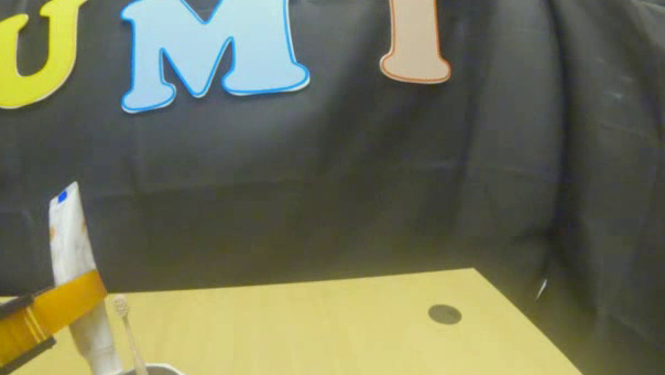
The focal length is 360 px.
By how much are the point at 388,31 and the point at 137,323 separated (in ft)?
2.365

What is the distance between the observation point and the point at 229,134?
0.612 meters

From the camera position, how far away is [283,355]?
0.392 metres

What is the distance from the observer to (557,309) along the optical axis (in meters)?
0.634

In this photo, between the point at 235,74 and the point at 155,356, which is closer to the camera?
the point at 155,356

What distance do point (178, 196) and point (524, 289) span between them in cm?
80.9

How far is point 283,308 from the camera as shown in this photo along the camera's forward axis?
1.668 ft

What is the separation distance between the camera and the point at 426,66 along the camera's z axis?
621mm

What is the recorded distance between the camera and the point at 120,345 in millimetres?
381

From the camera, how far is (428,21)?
616 millimetres

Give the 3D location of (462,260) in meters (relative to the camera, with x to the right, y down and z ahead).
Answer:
(0.285, 0.164, 0.708)

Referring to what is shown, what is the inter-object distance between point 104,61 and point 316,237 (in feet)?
1.972

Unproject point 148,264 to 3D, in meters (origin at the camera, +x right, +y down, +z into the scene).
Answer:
(-0.371, 0.160, 0.623)

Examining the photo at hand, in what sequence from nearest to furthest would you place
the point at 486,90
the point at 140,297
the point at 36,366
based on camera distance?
the point at 36,366 < the point at 140,297 < the point at 486,90

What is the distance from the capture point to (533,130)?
0.673 meters

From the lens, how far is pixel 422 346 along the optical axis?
1.346 ft

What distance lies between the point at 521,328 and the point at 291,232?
0.448m

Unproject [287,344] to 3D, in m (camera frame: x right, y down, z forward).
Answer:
(-0.056, 0.232, 0.416)

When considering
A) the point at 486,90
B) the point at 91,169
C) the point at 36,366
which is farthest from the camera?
the point at 486,90

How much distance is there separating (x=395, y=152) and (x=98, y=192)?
0.581 metres

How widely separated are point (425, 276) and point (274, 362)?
1.136 feet

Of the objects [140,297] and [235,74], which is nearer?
[140,297]

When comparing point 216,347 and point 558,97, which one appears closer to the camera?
point 216,347
